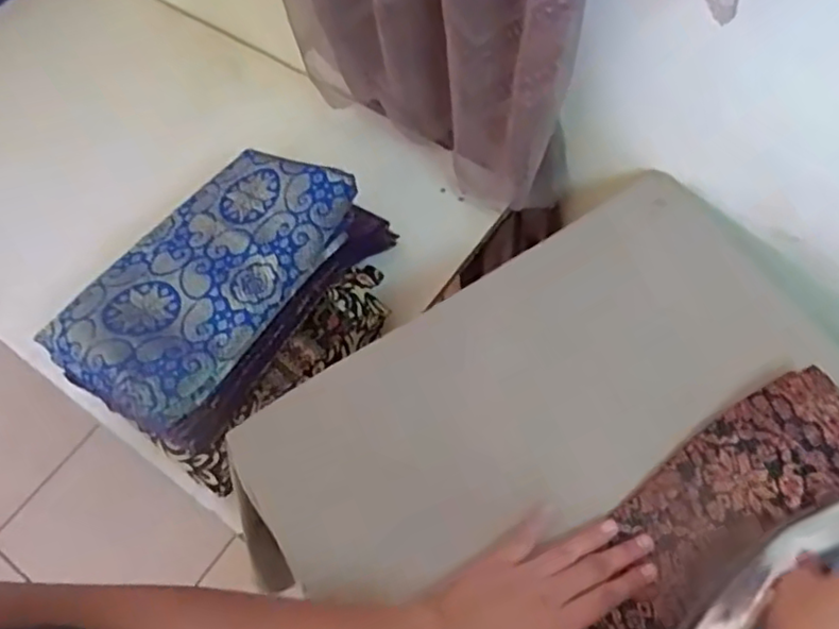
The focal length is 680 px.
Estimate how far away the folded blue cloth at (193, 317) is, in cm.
68.8
